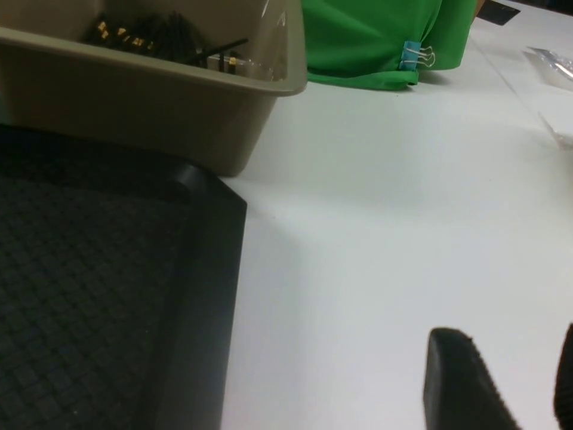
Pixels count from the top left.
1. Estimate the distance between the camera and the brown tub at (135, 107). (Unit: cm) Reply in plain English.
The depth of the brown tub at (135, 107) is 38.3 centimeters.
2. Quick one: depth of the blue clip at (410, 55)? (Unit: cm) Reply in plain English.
In this image, the depth of the blue clip at (410, 55) is roughly 65.6 centimeters.
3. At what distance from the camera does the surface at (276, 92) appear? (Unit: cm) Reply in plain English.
The surface at (276, 92) is at a depth of 36.2 centimeters.
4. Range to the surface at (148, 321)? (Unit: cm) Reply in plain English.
In this image, the depth of the surface at (148, 321) is roughly 29.7 centimeters.
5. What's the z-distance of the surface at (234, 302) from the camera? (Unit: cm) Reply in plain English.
The z-distance from the camera to the surface at (234, 302) is 30.2 centimeters.
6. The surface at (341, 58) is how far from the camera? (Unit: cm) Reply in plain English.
From the lens, the surface at (341, 58) is about 64.7 centimeters away.
